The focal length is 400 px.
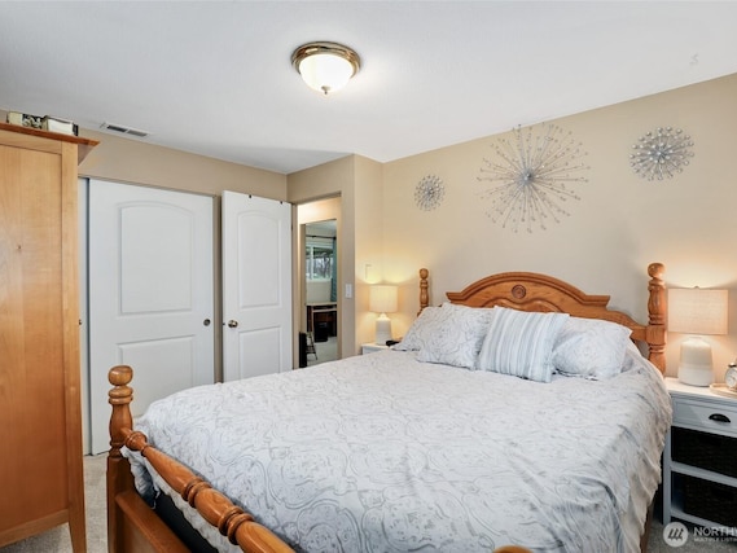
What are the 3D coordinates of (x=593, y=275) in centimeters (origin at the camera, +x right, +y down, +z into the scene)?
(148, -1, 262)

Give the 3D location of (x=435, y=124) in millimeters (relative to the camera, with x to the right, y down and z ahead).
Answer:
(483, -1087, 2860)

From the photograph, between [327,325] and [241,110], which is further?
[327,325]

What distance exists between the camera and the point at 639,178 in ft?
8.04

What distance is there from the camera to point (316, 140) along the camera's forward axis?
10.3 feet

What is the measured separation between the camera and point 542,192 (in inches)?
112

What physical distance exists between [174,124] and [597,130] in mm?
2862

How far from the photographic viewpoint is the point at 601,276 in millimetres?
2589

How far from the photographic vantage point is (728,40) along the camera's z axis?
1865 mm

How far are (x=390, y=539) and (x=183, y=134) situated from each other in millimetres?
3034

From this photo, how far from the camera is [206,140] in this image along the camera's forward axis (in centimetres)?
312

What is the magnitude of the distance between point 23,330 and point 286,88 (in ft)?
5.79

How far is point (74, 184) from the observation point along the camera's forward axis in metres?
1.91

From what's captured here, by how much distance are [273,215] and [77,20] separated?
2279 millimetres

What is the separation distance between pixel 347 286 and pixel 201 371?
4.81 feet

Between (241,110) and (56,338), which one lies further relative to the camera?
(241,110)

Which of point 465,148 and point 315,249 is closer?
point 465,148

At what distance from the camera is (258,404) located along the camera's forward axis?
1.57 m

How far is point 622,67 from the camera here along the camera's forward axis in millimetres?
2090

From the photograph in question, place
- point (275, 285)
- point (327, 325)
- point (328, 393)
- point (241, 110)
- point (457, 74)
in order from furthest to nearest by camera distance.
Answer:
point (327, 325)
point (275, 285)
point (241, 110)
point (457, 74)
point (328, 393)

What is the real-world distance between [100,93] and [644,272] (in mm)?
3378

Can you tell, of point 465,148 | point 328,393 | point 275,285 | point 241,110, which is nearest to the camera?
point 328,393

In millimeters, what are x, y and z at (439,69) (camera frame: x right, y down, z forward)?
(370, -1077, 2073)
